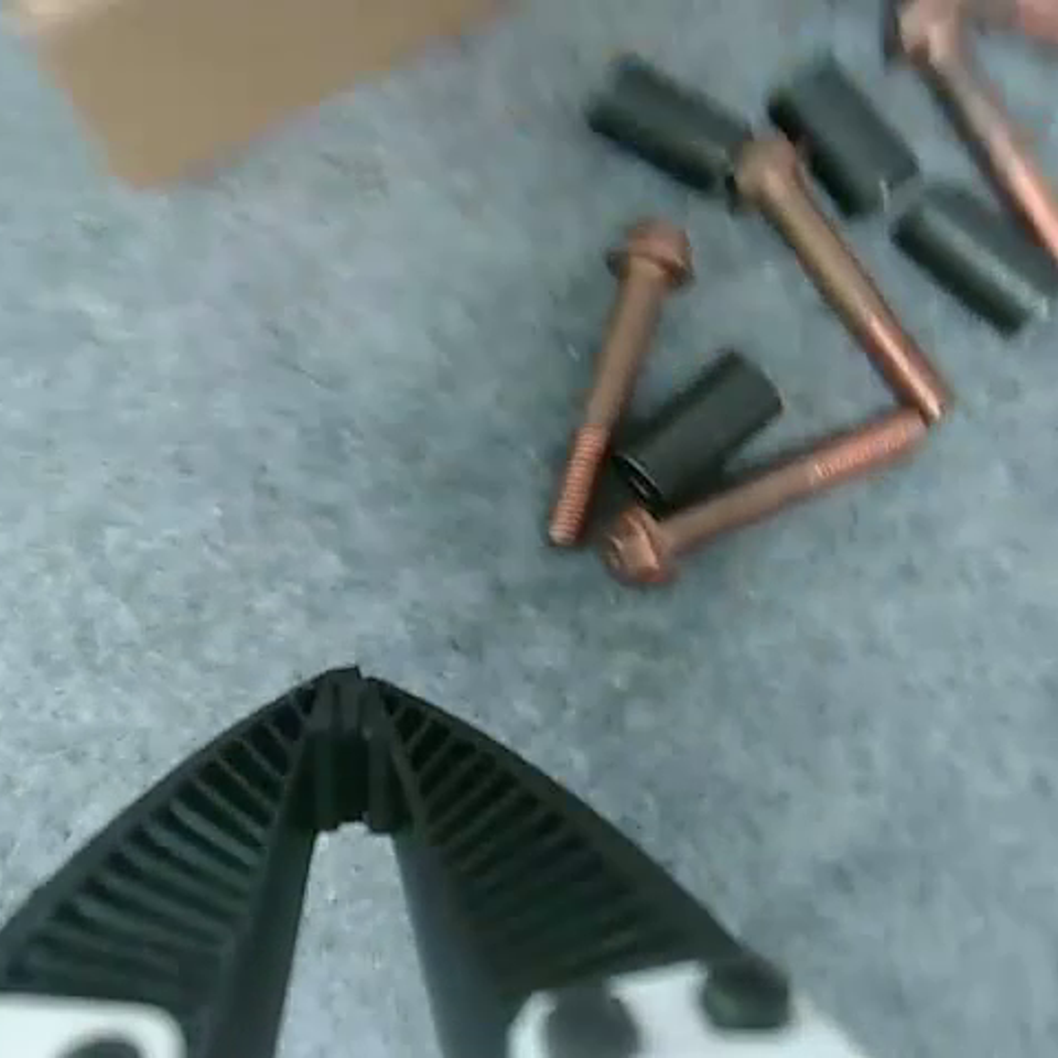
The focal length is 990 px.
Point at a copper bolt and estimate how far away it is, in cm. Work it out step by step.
Location: (770, 181)
Edge pixels: (749, 144), (923, 417)
Apparent span = sqrt((923 - 749)**2 + (417 - 144)**2) = 324 px
Physical span ~ 7.2 cm
Depth = focal length * physical span / apparent span = 990 * 7.2 / 324 = 22.0 cm
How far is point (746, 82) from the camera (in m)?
0.243
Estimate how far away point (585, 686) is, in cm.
22.3
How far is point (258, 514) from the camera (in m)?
0.231
